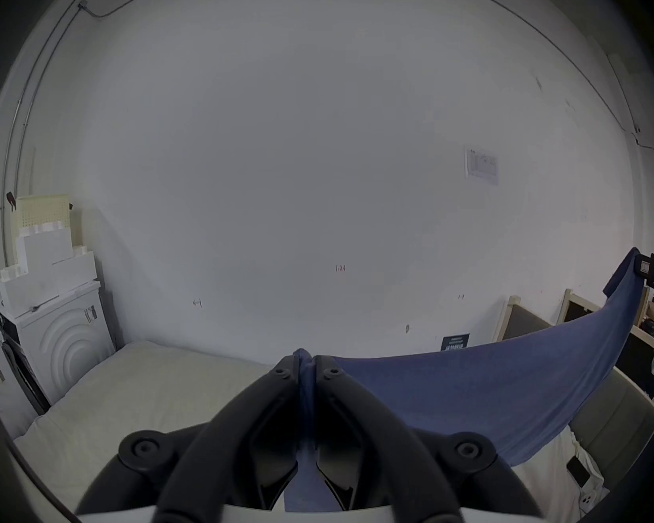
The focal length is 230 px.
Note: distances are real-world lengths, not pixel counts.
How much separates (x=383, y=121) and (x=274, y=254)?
71.3 centimetres

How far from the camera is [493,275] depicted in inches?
37.82

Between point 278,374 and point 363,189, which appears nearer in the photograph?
point 278,374

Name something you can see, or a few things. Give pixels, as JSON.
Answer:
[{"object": "washing machine", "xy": [60, 339]}]

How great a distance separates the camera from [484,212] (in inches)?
35.09

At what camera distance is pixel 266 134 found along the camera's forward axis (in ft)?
2.55

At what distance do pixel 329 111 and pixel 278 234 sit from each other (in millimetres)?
545

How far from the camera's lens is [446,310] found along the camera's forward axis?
0.98 metres

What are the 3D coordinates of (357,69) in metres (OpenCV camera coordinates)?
(0.149, -0.818, 0.726)

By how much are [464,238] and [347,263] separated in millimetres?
562

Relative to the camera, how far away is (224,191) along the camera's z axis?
815 millimetres

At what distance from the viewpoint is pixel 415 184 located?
2.792ft

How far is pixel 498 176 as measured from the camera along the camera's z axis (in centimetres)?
85.7

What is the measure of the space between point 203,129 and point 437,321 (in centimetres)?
137.7

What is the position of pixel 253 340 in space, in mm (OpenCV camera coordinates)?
(-335, 369, 957)

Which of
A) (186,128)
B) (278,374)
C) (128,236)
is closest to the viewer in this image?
(278,374)

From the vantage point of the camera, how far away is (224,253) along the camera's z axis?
2.850 feet
